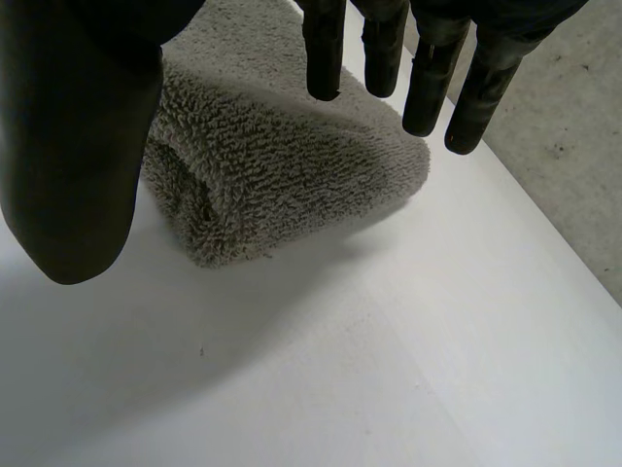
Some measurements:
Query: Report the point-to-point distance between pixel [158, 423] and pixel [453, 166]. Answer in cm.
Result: about 41.8 cm
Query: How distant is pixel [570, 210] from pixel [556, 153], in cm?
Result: about 9.3 cm
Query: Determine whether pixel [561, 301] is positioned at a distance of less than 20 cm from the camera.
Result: no
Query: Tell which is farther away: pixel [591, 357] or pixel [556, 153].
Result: pixel [556, 153]
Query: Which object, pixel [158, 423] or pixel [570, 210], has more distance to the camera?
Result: pixel [570, 210]
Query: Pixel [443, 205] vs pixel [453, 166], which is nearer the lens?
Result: pixel [443, 205]
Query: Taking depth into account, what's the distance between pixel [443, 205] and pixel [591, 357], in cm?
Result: about 18.9 cm
